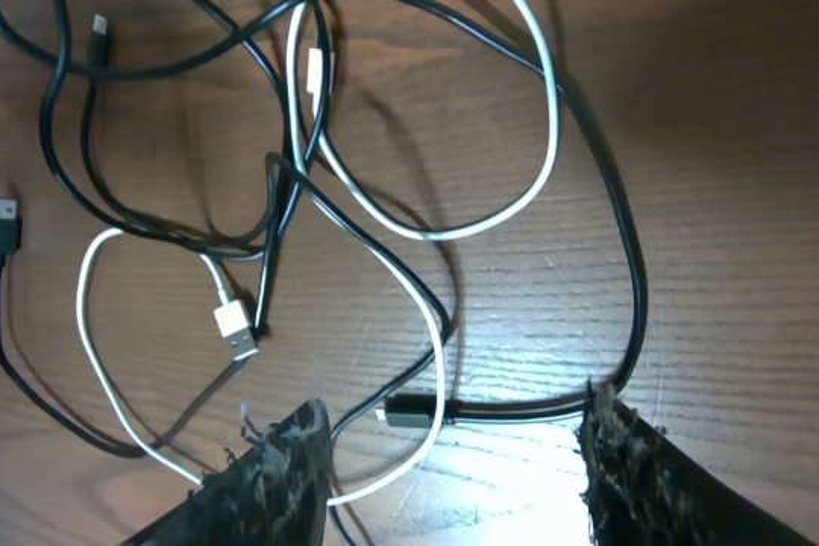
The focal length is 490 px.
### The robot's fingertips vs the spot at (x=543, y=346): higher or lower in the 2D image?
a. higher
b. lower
b.

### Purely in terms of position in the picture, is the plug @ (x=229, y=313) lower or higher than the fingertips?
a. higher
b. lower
a.

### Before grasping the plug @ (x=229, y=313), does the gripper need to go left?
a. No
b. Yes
b.

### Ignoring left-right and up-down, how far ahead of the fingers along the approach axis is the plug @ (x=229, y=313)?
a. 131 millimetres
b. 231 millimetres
a.

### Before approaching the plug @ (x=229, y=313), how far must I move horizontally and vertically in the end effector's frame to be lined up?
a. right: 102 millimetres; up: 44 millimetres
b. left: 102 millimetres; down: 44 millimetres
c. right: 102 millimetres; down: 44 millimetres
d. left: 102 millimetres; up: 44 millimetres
b.

